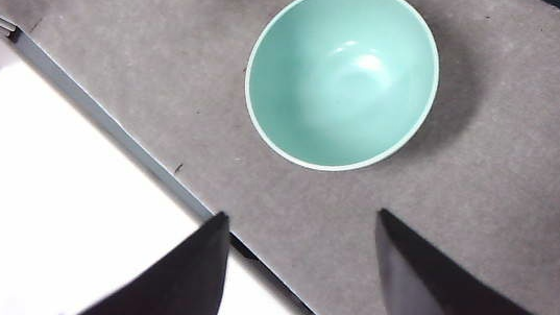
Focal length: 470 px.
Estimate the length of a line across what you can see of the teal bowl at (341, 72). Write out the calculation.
Physical size ≈ 11.8 cm
Opposite edges: (246, 77), (437, 77)
Size in pixels = 437 - 246 = 191 px
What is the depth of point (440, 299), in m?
0.079
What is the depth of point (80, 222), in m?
0.376
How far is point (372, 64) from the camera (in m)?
0.333
